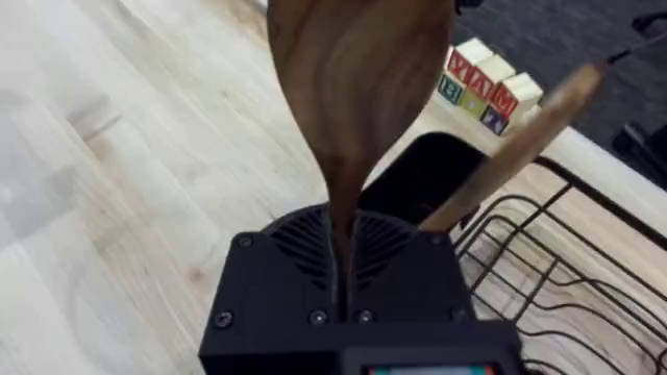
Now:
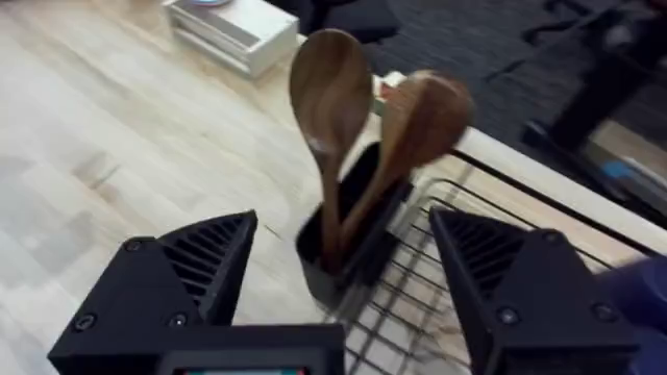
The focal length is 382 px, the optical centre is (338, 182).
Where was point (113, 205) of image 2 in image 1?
[102, 164]
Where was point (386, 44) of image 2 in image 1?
[465, 16]
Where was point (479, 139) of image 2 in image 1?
[575, 143]
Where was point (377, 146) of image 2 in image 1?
[431, 138]
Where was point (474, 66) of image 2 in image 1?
[567, 52]
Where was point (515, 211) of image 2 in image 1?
[612, 251]
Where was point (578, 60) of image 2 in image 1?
out of view
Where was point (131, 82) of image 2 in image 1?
[154, 21]
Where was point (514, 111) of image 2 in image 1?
[606, 111]
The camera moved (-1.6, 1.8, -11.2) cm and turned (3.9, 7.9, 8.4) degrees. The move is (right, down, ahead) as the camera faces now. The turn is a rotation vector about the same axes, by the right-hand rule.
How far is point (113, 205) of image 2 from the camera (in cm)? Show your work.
In image 1: (102, 164)
Lens distortion: small
Without the rotation = (102, 164) rotated by (-3.9, -7.9, -8.4) degrees = (23, 232)
Parallax in x = 23 - 113 = -90 px
Pixels from centre = 23 - 338 = -315 px
Depth = (focal length * move right - pixels from centre * move ahead) / parallax = (382 * (-1.6) - (-315) * (-11.2)) / (-90) = (-611.2 - 3528) / (-90) = -4139.2 / (-90) = 46.0 cm
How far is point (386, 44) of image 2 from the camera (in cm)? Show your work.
In image 1: (465, 16)
Lens distortion: small
Without the rotation = (465, 16) rotated by (-3.9, -7.9, -8.4) degrees = (384, 39)
Parallax in y = 39 - 44 = -5 px, too small to triangulate
Depth by eye ~ 205.1 cm
